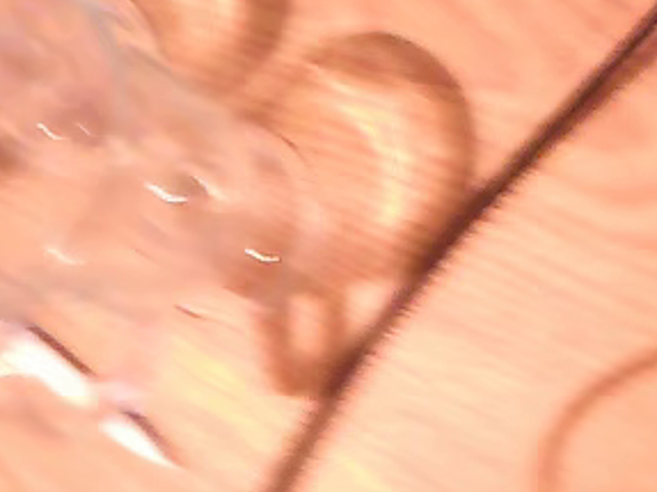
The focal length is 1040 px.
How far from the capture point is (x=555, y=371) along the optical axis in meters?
0.258

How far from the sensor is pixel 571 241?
0.262m

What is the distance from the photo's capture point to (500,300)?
0.265 meters

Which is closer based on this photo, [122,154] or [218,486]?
[218,486]

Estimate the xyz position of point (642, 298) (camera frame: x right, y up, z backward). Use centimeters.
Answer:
(7.8, -1.3, -25.5)

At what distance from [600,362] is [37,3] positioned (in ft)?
0.626

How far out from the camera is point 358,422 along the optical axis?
0.271 m

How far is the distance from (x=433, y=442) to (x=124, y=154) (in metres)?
0.120

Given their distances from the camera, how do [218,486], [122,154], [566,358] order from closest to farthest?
1. [566,358]
2. [218,486]
3. [122,154]

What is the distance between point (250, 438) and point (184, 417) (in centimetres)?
2.0

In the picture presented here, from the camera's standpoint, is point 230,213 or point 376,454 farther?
point 230,213

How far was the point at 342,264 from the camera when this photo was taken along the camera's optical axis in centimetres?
27.9

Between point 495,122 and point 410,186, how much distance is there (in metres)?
0.027

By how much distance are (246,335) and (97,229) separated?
0.054 metres

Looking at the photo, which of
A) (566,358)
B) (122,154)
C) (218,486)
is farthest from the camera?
(122,154)

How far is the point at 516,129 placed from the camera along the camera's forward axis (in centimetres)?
27.0

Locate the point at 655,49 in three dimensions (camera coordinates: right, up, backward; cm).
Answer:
(8.2, 4.9, -26.3)

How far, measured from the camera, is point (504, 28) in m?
0.275

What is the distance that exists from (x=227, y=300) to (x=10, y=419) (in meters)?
0.074

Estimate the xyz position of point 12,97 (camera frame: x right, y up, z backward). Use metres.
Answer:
(-0.091, 0.042, -0.316)

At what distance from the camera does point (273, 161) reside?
28.9 centimetres

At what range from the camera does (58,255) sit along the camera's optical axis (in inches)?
11.98
